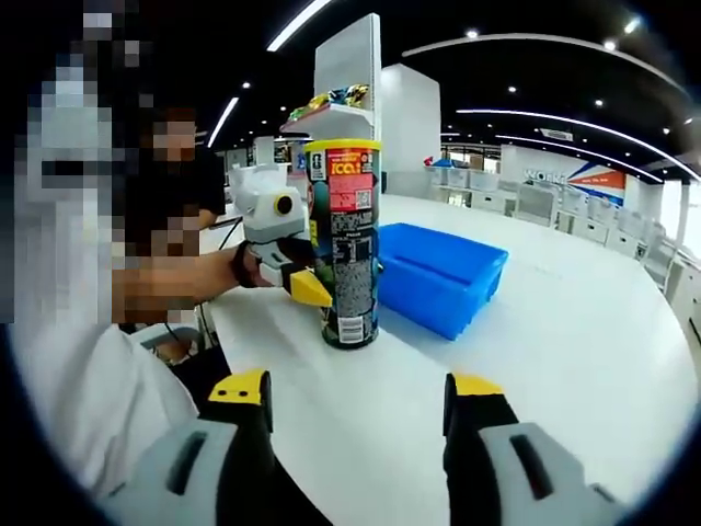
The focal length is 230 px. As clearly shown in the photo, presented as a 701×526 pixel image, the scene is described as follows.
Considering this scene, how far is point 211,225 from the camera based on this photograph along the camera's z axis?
83.6 cm

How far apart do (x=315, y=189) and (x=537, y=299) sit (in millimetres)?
385

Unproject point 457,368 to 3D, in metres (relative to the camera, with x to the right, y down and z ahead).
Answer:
(0.099, 0.109, 0.210)

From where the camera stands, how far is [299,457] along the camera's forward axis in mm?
126

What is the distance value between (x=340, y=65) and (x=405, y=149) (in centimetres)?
166.7

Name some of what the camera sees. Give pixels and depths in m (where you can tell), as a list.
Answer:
- white table [569, 362]
- blue box [439, 274]
- chip container [344, 243]: 0.191 m

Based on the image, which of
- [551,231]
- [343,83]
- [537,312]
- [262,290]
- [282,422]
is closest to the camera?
[282,422]

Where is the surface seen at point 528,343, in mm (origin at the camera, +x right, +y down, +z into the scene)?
(211, 100, 226)

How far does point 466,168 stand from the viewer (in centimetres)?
237.5

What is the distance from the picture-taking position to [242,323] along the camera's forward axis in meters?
0.278

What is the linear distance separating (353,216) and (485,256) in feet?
0.840

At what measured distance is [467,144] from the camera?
16.676ft

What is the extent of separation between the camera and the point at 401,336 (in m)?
0.263

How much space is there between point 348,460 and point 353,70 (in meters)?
1.709

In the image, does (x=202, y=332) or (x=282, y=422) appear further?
(x=202, y=332)

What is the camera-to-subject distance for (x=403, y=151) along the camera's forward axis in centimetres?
266.1

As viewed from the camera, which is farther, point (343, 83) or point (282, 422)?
point (343, 83)

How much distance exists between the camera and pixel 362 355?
9.28 inches
